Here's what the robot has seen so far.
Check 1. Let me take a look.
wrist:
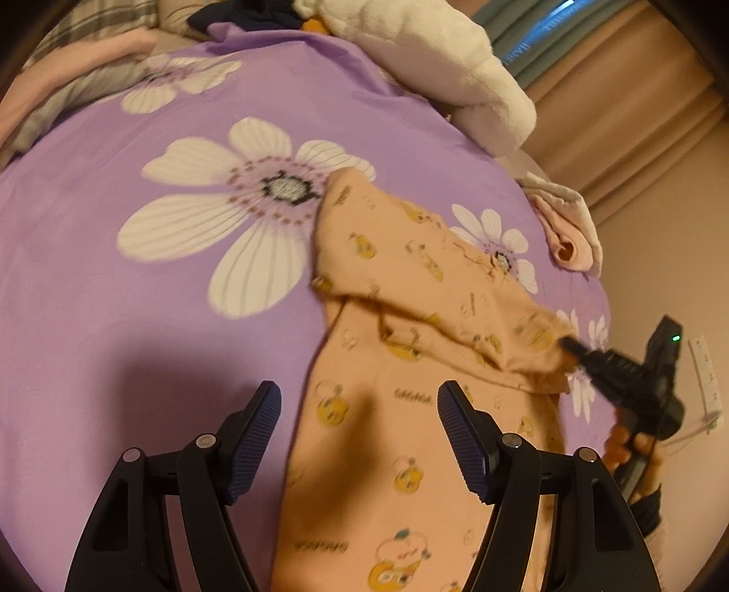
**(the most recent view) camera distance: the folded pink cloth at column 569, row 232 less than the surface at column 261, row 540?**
No

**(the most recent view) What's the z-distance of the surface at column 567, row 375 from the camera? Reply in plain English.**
In camera coordinates, the surface at column 567, row 375 has a depth of 29.6 centimetres.

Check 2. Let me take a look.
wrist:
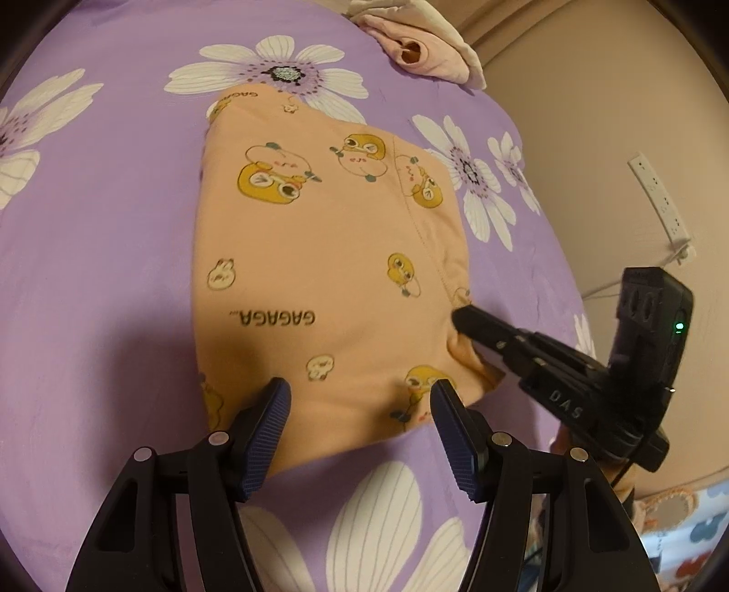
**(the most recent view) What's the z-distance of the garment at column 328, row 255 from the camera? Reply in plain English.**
The distance from the camera to the garment at column 328, row 255 comes out to 13.0 centimetres.

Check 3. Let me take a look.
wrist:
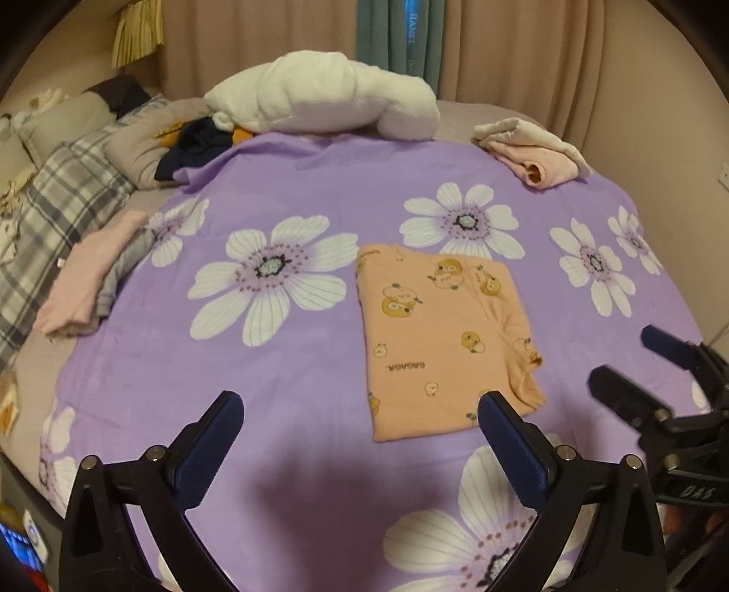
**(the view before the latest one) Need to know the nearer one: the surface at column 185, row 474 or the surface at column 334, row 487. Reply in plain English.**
Measured from the camera, the closer of the surface at column 185, row 474 and the surface at column 334, row 487 is the surface at column 185, row 474.

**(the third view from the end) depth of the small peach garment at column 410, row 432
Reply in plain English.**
The depth of the small peach garment at column 410, row 432 is 17.1 centimetres.

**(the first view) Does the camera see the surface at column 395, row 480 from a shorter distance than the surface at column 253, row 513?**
No

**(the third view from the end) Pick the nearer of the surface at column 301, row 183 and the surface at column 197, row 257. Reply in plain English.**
Between the surface at column 301, row 183 and the surface at column 197, row 257, the lens is nearest to the surface at column 197, row 257.

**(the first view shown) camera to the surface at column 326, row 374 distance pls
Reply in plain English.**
The surface at column 326, row 374 sits 15.7 centimetres from the camera.

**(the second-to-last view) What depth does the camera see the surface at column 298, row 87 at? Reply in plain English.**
The surface at column 298, row 87 is at a depth of 22.4 centimetres.

